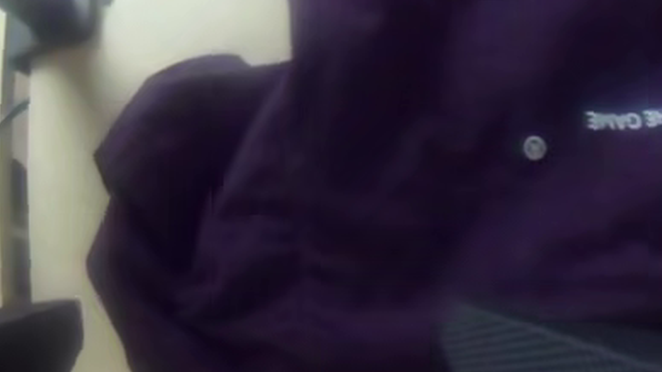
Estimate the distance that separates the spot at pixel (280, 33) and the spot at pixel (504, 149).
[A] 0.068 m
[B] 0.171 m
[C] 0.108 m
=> [C]
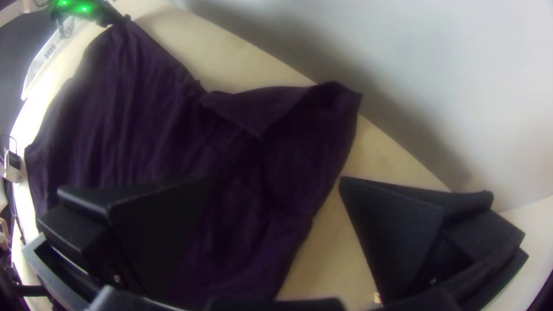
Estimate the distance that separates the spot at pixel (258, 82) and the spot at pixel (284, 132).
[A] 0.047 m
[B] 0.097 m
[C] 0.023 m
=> [B]
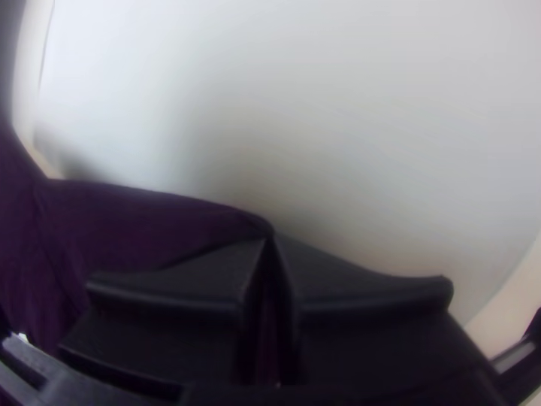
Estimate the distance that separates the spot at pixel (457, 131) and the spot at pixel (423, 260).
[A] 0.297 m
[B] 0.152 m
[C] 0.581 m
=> [A]
